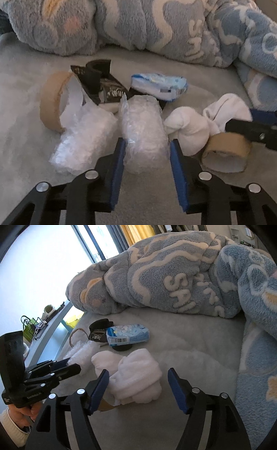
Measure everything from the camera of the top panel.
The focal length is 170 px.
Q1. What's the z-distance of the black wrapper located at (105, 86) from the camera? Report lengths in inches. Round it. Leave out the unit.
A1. 7

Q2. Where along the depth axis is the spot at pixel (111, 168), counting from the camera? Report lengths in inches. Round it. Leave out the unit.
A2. 3

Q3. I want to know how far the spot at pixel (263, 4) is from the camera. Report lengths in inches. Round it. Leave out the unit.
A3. 42

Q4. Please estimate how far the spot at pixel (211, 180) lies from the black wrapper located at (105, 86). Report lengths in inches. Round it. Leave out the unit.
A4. 5

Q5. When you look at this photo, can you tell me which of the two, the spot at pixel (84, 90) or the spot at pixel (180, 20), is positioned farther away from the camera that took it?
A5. spot at pixel (180, 20)

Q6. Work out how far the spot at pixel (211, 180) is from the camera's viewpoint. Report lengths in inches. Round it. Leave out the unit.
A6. 3

